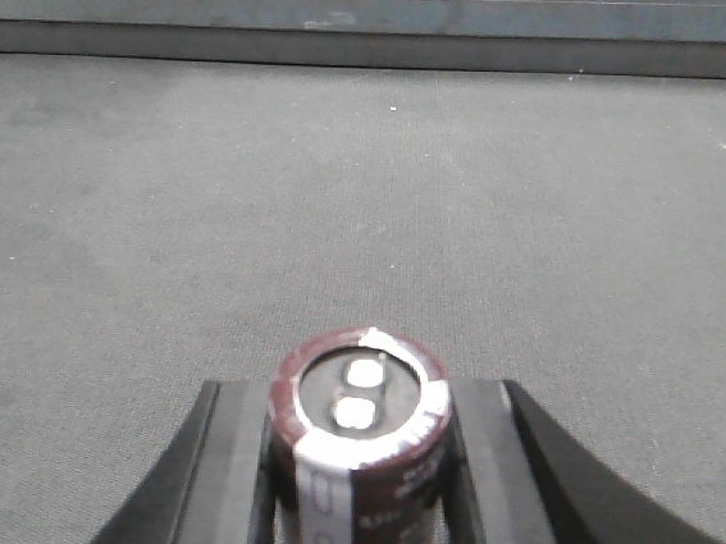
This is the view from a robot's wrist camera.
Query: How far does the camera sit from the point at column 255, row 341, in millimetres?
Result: 380 millimetres.
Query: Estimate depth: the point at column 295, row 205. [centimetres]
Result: 50.4 centimetres.
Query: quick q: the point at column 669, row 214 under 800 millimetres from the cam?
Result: Yes.
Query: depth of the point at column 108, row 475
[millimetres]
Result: 305 millimetres.
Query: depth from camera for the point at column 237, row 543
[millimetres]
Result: 77 millimetres.
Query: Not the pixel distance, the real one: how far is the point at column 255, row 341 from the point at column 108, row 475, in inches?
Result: 4.3 inches.
